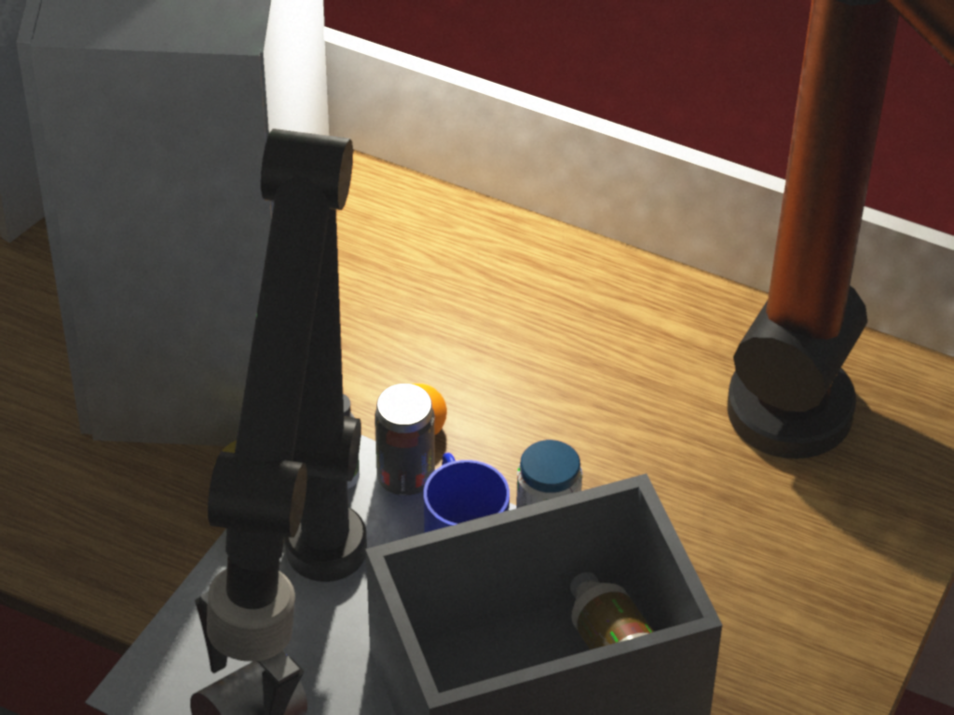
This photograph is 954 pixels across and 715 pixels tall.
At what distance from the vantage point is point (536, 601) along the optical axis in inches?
107.79

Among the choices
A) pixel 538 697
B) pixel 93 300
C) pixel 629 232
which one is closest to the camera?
pixel 538 697

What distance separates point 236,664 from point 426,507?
0.255 metres

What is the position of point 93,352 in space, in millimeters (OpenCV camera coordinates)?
(-410, -5, 2794)

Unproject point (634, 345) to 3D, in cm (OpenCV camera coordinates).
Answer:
(18.2, -1.3, 300.6)

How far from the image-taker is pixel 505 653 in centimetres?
271.5

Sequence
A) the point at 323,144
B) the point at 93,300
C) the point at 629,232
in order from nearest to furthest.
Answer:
1. the point at 323,144
2. the point at 93,300
3. the point at 629,232

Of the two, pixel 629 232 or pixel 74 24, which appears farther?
pixel 629 232

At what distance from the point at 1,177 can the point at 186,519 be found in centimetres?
49.0

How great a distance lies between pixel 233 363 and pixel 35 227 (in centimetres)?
45.2

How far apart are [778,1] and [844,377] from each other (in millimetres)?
1598

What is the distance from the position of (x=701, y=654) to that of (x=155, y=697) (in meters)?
0.566

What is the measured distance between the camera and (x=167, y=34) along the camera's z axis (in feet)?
8.141

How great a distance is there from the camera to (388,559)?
2.596 m

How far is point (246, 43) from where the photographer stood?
2474mm

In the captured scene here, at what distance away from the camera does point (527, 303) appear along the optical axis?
304.8 centimetres

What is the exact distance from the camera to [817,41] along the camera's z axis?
8.185 feet

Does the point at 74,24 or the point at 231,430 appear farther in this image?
the point at 231,430

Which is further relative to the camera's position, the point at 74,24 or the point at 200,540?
the point at 200,540

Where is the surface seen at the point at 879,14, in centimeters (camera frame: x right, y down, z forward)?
(37.7, -32.2, 244.6)

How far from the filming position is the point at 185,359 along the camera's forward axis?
9.172 feet

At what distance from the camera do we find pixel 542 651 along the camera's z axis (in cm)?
271.6

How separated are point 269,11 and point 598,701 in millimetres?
744
